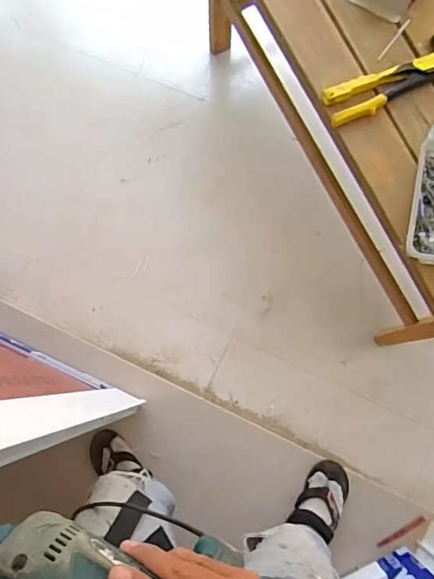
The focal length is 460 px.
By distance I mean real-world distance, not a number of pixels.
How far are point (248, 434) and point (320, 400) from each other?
0.218 metres

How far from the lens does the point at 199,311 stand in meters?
1.321

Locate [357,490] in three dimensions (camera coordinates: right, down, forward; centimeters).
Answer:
(36.5, 52.5, 118.6)

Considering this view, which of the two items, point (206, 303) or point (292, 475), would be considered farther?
point (206, 303)

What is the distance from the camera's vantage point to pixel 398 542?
1178mm

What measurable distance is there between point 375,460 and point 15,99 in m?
1.540

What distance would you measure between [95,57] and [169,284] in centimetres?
77.6

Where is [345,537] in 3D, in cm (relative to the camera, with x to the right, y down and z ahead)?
(33.2, 64.0, 115.4)

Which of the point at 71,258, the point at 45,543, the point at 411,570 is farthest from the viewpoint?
the point at 71,258

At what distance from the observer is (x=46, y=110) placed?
58.45 inches

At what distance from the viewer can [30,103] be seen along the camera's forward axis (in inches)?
58.62

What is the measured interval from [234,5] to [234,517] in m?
1.322

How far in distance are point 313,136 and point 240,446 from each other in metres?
0.814

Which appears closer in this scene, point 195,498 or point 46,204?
point 195,498

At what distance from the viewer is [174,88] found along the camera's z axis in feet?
4.843

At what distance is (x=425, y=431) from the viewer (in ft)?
4.052

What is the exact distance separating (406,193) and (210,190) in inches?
24.72

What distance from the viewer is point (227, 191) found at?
142.0 centimetres

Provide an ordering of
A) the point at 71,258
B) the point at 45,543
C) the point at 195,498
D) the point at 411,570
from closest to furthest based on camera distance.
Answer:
the point at 45,543 < the point at 411,570 < the point at 195,498 < the point at 71,258

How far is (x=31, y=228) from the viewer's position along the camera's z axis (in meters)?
1.414

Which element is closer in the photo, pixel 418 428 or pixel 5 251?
pixel 418 428

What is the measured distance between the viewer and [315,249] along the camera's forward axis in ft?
4.453

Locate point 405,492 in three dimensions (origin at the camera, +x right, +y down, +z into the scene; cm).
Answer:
(50.8, 55.0, 123.9)
